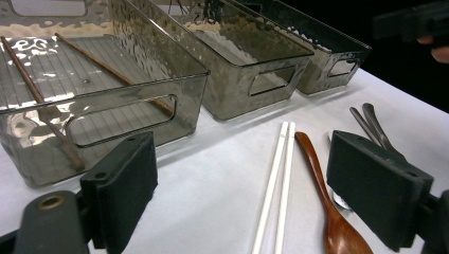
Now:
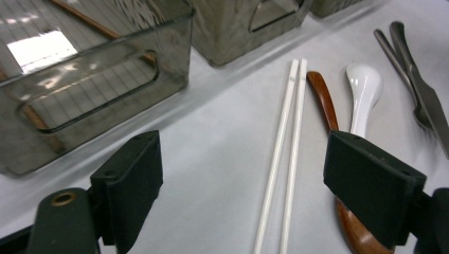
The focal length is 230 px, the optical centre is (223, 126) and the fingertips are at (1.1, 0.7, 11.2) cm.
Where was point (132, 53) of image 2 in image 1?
[159, 94]
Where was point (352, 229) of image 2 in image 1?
out of view
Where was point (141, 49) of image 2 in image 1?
[165, 92]
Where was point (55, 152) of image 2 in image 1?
[76, 170]
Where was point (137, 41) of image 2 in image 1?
[162, 86]
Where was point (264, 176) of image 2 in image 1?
[257, 213]
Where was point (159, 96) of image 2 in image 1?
[169, 137]
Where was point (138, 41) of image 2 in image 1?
[163, 86]
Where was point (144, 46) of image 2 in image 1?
[168, 90]
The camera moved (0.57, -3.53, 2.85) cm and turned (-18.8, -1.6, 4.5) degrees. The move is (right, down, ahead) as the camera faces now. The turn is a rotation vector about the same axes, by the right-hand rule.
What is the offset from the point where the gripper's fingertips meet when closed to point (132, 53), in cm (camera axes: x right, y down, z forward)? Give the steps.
In image 1: (159, 94)
Lens distortion: small
Without the rotation = (159, 94) rotated by (18.8, 1.6, -4.5) degrees = (154, 17)
Shift in y = 17 - 53 = -36 px
Pixels from centre = 17 - 126 = -109 px
Depth = (focal length * move down - pixels from centre * move ahead) / shift = (230 * (-3.53) - (-109) * 2.85) / (-36) = (-811.9 - (-310.65)) / (-36) = -501.25 / (-36) = 13.9 cm
Right of the camera = (x - centre x) * depth / focal length = (132 - 223) * 13.9 / 230 = -5.5 cm
Down from the camera = (y - centre y) * depth / focal length = (53 - 126) * 13.9 / 230 = -4.4 cm
From the fingertips = (right, down, depth) - fingertips = (-5.5, -4.4, 13.9) - (1.1, 0.7, 11.2) = (-6.6, -5.1, 2.7) cm
Between the fingers? no
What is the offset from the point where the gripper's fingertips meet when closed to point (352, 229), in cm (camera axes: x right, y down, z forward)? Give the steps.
In image 1: out of view, so can't triangulate
Depth: about 16.1 cm
Right of the camera = (x - centre x) * depth / focal length = (352 - 223) * 16.1 / 230 = 9.0 cm
Down from the camera = (y - centre y) * depth / focal length = (229 - 126) * 16.1 / 230 = 7.2 cm
From the fingertips = (right, down, depth) - fingertips = (9.0, 7.2, 16.1) - (1.1, 0.7, 11.2) = (7.9, 6.5, 4.9) cm
Between the fingers? no
